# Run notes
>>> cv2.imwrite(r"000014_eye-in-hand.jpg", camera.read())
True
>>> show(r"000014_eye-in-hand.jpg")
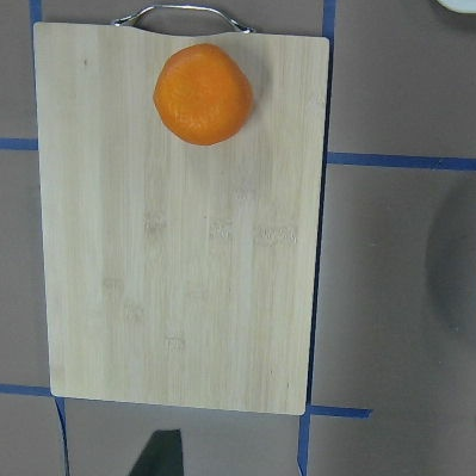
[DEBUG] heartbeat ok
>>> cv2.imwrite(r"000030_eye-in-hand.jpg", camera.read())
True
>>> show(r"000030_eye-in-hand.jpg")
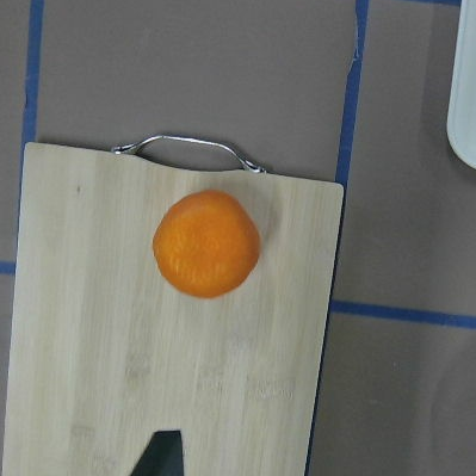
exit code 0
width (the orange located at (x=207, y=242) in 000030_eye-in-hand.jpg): 2.7 inches
